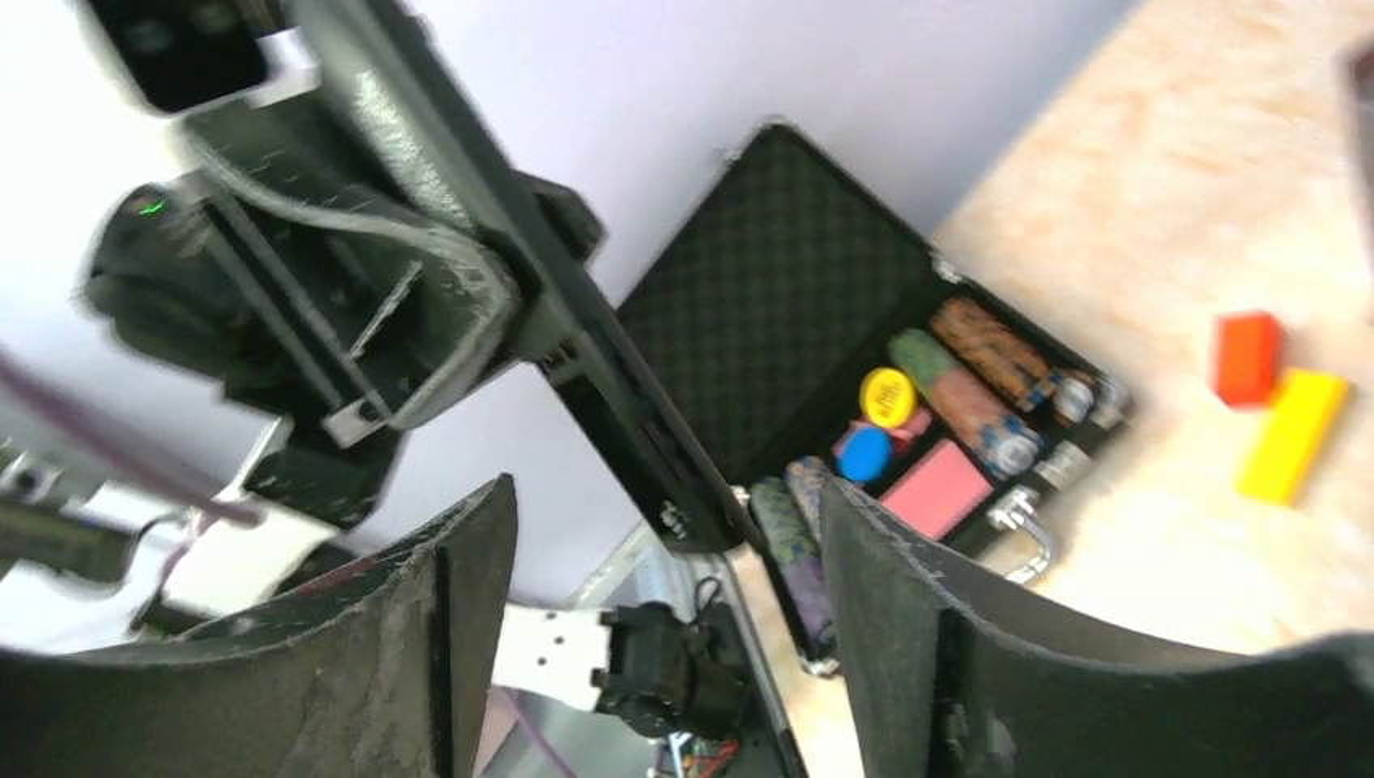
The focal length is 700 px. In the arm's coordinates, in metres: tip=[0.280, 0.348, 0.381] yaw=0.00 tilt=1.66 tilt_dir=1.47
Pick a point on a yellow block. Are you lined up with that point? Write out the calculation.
Yellow block: at (1314, 389)
Spot straight below the gripper: (678, 496)
Offset right in the picture ≈ 0.133 m
Offset up in the picture ≈ 0.182 m
Picture right, in the arm's axes = (cos(yaw), sin(yaw)) = (cos(0.00), sin(0.00)) = (1.000, 0.000)
Picture up, in the arm's axes = (-sin(yaw), cos(yaw)) = (0.000, 1.000)
Move = offset right · picture right + offset up · picture up = 0.133 · (1.000, 0.000) + 0.182 · (0.000, 1.000) = (0.133, 0.182) m
Goal = tip + move = (0.280, 0.348) + (0.133, 0.182) = (0.413, 0.530) m
Distance to move = √(0.133² + 0.182²) = 0.225 m
Lined up (within 0.02 m)? 0.225 ≥ 0.02, so no
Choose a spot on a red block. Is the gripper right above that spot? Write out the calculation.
Red block: at (1246, 333)
Spot straight below the gripper: (678, 496)
Offset right in the picture ≈ 0.128 m
Offset up in the picture ≈ 0.225 m
Picture right, in the arm's axes = (cos(yaw), sin(yaw)) = (cos(0.00), sin(0.00)) = (1.000, 0.000)
Picture up, in the arm's axes = (-sin(yaw), cos(yaw)) = (0.000, 1.000)
Move = offset right · picture right + offset up · picture up = 0.128 · (1.000, 0.000) + 0.225 · (0.000, 1.000) = (0.128, 0.225) m
Goal = tip + move = (0.280, 0.348) + (0.128, 0.225) = (0.408, 0.573) m
Distance to move = √(0.128² + 0.225²) = 0.259 m
Lined up (within 0.02 m)? 0.259 ≥ 0.02, so no
